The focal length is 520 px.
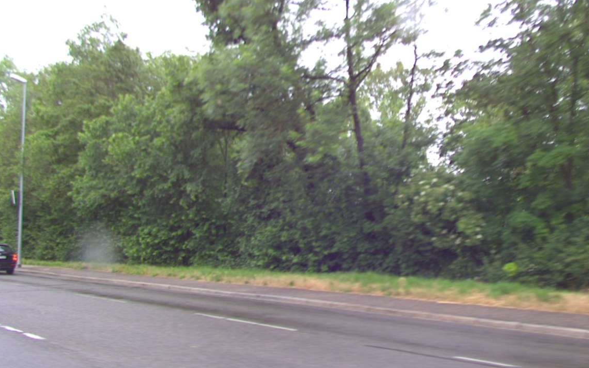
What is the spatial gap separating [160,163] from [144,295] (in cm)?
846

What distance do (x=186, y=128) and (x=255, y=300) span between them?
9.54m

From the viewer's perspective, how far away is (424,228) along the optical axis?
16.2 m

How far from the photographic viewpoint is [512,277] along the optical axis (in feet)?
44.4

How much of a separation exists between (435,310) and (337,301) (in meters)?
2.93

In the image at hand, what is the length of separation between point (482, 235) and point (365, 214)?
178 inches

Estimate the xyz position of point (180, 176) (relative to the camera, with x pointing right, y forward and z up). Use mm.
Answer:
(-4940, 23183, 295)

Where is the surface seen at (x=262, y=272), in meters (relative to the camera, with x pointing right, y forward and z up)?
(-1.13, 18.54, -3.10)

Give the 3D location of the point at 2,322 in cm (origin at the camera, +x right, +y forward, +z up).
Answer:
(-532, 981, -248)

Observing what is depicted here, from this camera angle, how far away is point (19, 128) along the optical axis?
37.8 m

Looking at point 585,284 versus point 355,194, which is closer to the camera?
point 585,284

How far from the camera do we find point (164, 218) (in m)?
24.8

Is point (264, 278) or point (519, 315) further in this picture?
point (264, 278)

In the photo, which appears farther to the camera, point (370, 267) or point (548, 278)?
point (370, 267)

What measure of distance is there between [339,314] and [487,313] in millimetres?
3253

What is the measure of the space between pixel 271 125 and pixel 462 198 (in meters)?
6.18

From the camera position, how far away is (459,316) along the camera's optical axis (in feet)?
33.7

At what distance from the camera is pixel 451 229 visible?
15216 millimetres

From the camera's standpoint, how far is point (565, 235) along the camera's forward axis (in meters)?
12.8

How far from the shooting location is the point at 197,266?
23.8 metres

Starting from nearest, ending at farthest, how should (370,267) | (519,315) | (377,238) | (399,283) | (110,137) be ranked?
1. (519,315)
2. (399,283)
3. (370,267)
4. (377,238)
5. (110,137)

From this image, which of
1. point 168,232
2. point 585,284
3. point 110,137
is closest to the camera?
point 585,284

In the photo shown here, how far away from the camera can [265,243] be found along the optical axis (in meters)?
20.5
